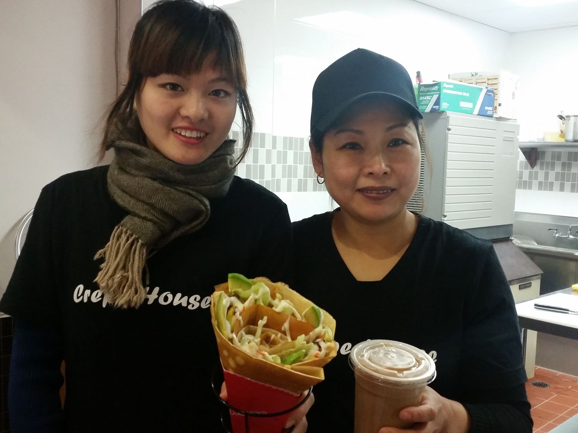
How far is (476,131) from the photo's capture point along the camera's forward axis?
3700 mm

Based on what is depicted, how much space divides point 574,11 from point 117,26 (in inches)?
142

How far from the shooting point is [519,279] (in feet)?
12.6

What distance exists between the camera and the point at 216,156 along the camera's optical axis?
1.19 metres

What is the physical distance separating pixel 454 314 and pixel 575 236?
408 centimetres

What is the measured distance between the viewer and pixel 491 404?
1.05m

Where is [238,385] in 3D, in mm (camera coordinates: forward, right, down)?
(836, -79, 267)

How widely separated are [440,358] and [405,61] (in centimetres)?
329

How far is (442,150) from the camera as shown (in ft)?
11.5

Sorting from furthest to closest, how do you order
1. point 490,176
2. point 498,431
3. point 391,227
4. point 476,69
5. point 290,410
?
point 476,69 → point 490,176 → point 391,227 → point 498,431 → point 290,410

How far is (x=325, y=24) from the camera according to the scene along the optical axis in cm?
337

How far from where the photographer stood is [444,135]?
3503mm

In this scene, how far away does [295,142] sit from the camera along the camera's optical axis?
3231 mm

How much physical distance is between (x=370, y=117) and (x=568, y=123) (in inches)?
154

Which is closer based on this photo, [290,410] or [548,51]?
[290,410]

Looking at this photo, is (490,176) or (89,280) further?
(490,176)

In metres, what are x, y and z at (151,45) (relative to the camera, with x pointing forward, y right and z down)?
(1.10, -0.28, -0.35)

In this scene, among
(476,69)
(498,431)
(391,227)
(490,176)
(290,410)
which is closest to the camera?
(290,410)

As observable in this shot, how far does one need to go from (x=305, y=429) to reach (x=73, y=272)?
573 mm

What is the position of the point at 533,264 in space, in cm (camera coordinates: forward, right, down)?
(414, 197, 38)

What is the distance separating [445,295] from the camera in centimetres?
111

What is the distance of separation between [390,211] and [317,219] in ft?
0.76

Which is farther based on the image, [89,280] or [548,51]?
[548,51]
